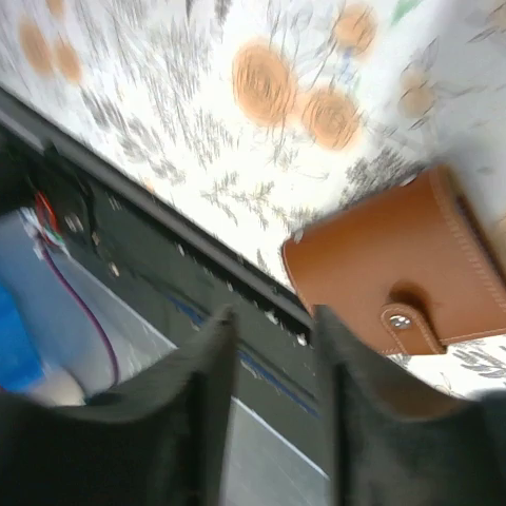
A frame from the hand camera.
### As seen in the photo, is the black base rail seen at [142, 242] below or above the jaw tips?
above

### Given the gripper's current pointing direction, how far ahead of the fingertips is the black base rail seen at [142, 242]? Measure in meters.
0.166 meters

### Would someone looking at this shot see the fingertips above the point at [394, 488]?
yes

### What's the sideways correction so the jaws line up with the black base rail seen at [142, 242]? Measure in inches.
4.3 inches to the left

